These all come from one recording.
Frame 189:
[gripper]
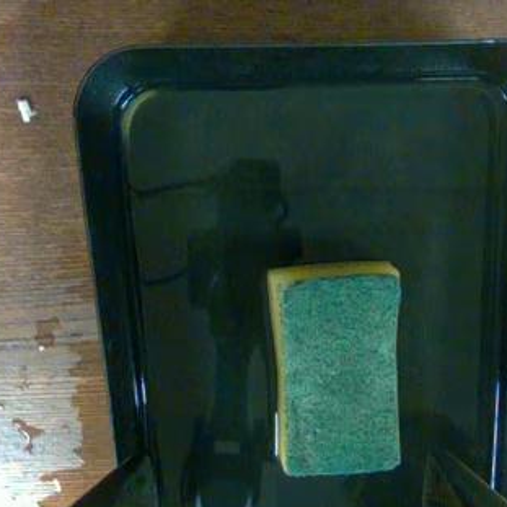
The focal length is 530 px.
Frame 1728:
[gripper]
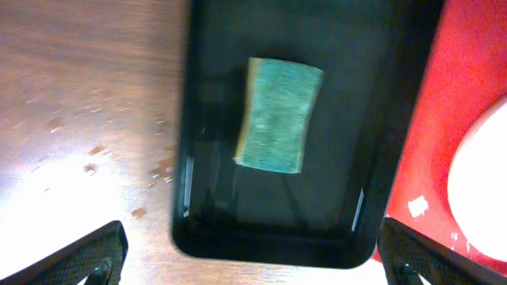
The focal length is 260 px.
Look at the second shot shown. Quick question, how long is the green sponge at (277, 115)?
9.6 cm
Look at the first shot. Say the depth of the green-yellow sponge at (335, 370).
23.1 cm
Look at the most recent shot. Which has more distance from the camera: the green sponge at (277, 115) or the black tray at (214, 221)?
the black tray
